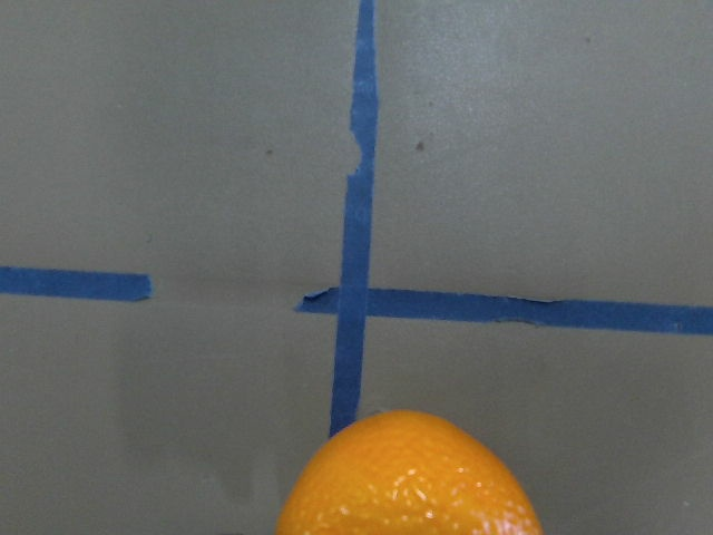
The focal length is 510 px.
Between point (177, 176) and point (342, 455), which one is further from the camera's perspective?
point (177, 176)

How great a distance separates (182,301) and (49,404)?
58mm

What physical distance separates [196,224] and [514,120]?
4.72 inches

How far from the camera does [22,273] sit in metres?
0.184

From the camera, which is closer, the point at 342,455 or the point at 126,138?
the point at 342,455

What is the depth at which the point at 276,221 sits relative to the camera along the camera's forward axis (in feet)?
0.604

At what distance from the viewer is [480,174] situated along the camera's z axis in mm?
184

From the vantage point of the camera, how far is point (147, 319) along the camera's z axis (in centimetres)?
18.2

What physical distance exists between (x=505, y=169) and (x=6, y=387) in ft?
0.632

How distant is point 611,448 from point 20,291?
213 millimetres

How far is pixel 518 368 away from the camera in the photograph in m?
0.177

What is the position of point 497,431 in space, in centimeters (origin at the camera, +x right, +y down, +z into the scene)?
(4.7, 5.6, 17.5)

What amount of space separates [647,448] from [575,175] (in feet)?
0.317

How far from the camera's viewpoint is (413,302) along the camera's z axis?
180mm

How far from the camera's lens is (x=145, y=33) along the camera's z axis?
0.631 ft

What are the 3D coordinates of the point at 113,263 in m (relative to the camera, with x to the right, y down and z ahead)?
(-0.087, -0.001, 0.184)

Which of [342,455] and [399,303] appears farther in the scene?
[399,303]

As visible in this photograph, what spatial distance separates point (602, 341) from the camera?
17.8 centimetres

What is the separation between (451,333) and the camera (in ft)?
0.586

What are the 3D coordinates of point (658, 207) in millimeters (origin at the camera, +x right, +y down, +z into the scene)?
(106, -20, 181)

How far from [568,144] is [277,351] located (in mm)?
127
